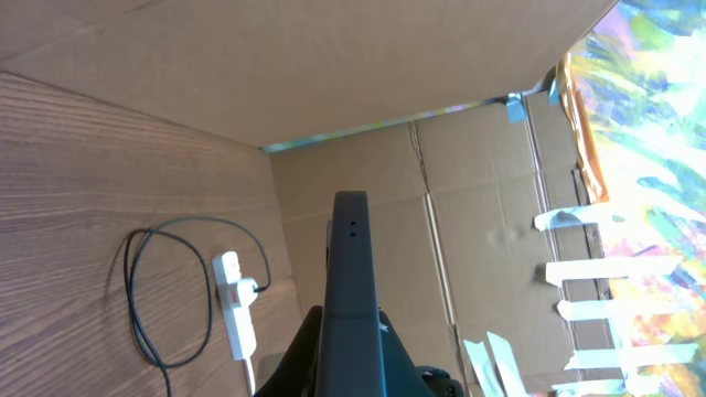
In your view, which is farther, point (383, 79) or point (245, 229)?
point (245, 229)

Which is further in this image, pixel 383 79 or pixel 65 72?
pixel 383 79

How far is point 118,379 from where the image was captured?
43.7 cm

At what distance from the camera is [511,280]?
0.971 metres

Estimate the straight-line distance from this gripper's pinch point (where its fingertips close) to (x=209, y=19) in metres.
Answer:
0.375

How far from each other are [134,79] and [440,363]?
3.186 ft

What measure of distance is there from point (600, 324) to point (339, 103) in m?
0.890

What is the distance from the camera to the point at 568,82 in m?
0.949

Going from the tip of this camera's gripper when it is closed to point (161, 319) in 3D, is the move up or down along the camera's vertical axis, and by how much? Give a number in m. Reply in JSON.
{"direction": "down", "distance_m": 0.144}

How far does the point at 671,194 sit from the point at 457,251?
56.2 centimetres

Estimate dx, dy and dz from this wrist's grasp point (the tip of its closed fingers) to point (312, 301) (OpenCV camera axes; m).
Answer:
(-0.121, 0.268, 0.960)

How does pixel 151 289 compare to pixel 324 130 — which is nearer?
pixel 151 289

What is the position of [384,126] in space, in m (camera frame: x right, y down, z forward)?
(0.086, -0.208, 1.023)

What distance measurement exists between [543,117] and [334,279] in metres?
1.040

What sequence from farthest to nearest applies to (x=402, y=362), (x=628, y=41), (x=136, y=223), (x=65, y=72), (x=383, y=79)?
(x=628, y=41), (x=383, y=79), (x=136, y=223), (x=65, y=72), (x=402, y=362)

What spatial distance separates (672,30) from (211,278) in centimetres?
125.5

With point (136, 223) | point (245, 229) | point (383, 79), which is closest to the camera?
point (136, 223)

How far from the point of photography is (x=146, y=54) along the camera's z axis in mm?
399

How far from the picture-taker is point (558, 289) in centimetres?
95.4

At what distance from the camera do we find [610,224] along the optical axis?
0.936 meters

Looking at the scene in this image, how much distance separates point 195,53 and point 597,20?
1.970 feet

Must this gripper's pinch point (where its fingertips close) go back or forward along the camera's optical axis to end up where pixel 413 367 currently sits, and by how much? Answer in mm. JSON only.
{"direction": "back", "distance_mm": 32}

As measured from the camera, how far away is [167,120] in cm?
63.3

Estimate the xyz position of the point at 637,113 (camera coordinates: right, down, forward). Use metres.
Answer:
(0.739, -0.225, 0.926)

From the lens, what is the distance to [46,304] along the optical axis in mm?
374

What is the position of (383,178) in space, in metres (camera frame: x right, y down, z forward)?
(0.083, -0.060, 1.026)

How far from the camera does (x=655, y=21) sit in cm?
91.7
